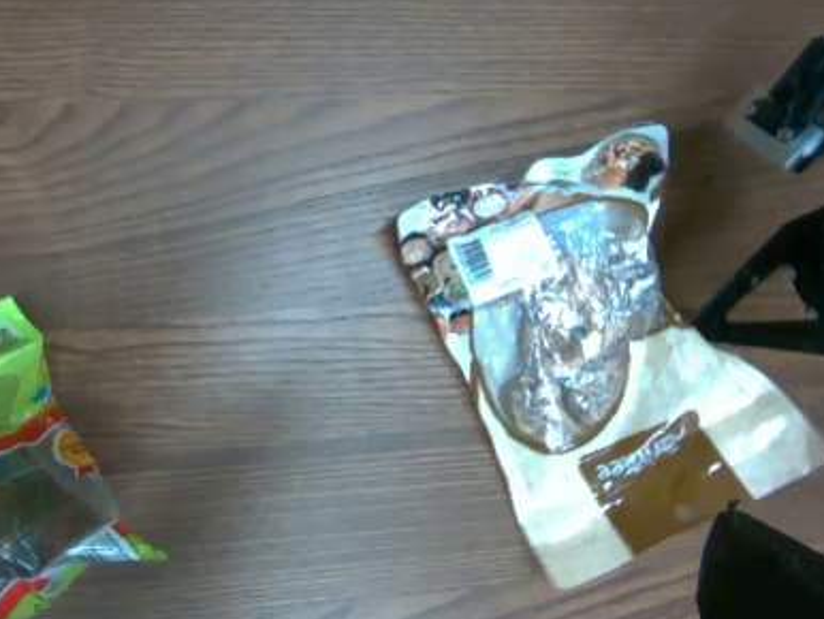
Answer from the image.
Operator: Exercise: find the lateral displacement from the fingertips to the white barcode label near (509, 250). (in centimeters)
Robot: right 9.7 centimeters
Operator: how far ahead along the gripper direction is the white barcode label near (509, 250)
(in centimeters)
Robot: 27.6 centimeters
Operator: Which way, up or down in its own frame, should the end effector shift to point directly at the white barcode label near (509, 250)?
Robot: down
